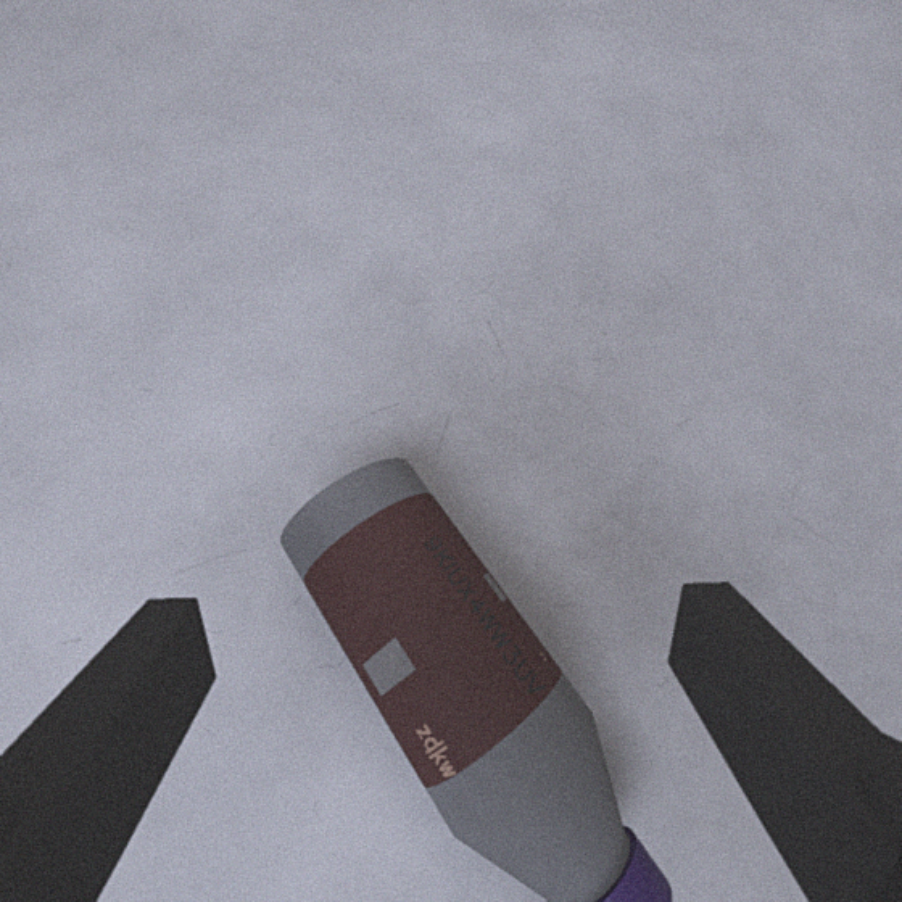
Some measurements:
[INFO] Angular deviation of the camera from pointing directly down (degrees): 22
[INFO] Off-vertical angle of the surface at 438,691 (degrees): 73
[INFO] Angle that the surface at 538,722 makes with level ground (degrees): 22
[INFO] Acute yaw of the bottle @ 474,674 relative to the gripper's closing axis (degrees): 56
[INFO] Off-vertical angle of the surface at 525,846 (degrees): 54
